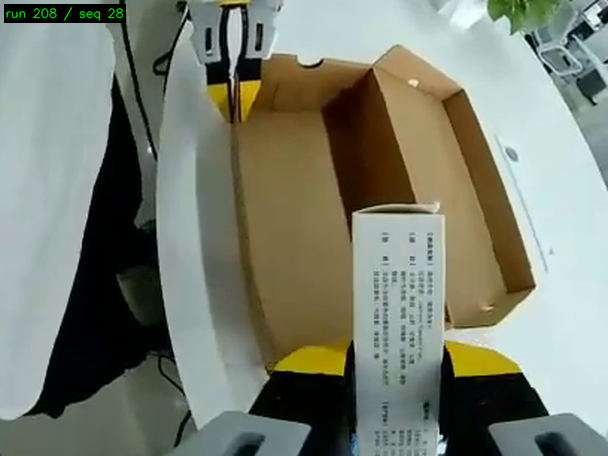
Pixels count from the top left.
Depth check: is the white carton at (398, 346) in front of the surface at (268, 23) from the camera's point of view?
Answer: yes
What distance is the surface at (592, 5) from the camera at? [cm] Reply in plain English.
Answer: The range from the camera to the surface at (592, 5) is 266.8 cm.
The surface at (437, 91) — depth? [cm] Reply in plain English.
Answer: The surface at (437, 91) appears at a camera distance of 37.6 cm.
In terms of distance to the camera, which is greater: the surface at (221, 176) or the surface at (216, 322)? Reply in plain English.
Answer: Checking the surface at (221, 176) against the surface at (216, 322), the farther from the camera turns out to be the surface at (221, 176).
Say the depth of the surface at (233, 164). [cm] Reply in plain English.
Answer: The surface at (233, 164) lies at roughly 33.6 cm from the camera.
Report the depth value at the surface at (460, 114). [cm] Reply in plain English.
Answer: In camera coordinates, the surface at (460, 114) has a depth of 37.6 cm.
